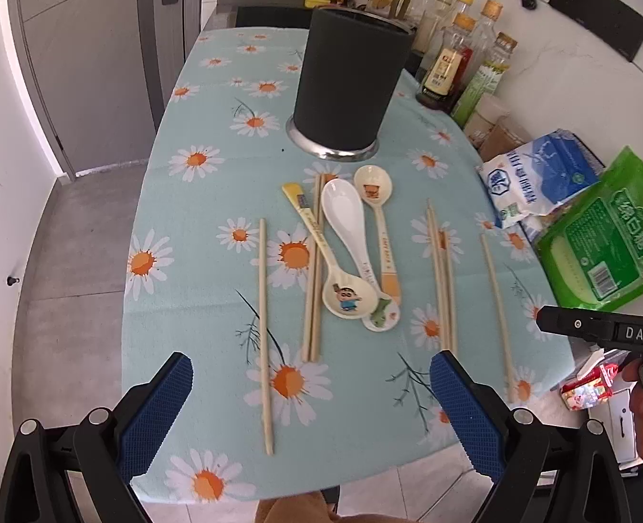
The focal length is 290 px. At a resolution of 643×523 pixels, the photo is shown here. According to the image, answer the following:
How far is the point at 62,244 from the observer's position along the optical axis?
1.064 m

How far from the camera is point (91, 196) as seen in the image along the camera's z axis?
1.237 meters

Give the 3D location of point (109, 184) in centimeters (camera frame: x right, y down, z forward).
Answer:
(-117.4, -44.2, 129.3)

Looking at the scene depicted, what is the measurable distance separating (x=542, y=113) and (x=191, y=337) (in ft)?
1.785

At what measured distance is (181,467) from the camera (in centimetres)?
14.9

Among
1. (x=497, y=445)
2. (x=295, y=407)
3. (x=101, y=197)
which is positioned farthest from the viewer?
(x=101, y=197)

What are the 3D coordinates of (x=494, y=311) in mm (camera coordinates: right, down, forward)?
(179, 50, 264)

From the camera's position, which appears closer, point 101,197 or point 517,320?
point 517,320

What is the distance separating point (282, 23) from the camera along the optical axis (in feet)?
2.813

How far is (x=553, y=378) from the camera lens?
23.7cm

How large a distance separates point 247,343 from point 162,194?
0.173 meters

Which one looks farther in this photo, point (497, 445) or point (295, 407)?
point (295, 407)

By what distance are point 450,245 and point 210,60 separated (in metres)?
0.518

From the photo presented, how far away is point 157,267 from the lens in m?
0.221

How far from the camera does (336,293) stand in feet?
0.782

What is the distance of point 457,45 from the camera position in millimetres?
357

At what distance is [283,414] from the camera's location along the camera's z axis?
0.185 metres

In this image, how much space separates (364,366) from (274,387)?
2.76 inches

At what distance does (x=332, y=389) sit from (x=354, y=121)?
0.260 meters

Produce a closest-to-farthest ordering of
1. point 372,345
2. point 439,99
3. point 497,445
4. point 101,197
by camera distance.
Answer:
point 497,445, point 372,345, point 439,99, point 101,197

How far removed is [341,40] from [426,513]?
1.398 meters

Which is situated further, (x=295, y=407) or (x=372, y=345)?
(x=372, y=345)

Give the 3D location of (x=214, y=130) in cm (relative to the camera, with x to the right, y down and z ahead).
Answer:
(-13.0, -16.3, 32.2)
